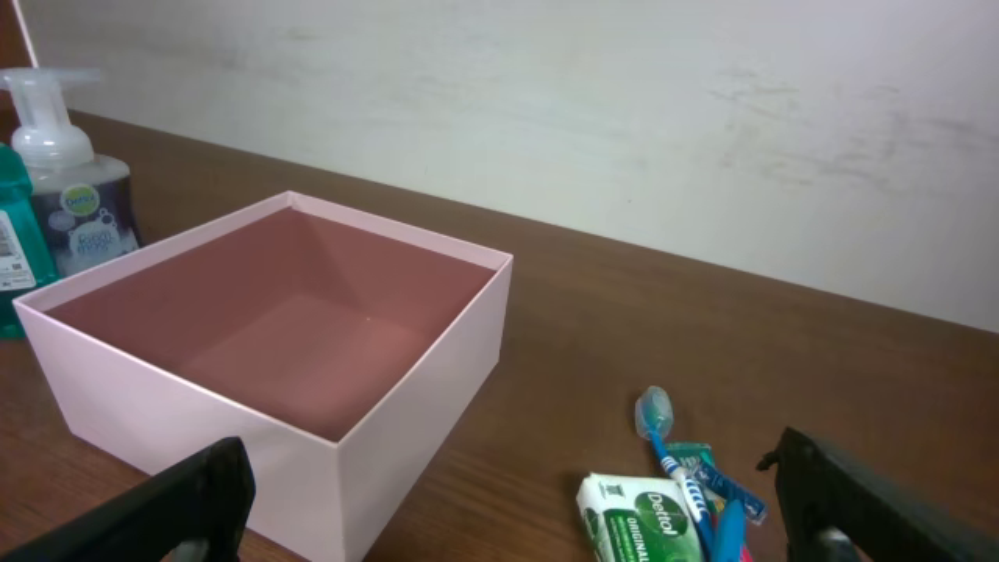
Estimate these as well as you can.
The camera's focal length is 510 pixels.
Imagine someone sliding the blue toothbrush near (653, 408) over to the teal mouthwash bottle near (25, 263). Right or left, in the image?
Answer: left
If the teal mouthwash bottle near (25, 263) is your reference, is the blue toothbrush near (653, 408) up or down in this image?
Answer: down
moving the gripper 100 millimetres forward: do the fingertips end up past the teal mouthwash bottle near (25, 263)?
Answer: No.
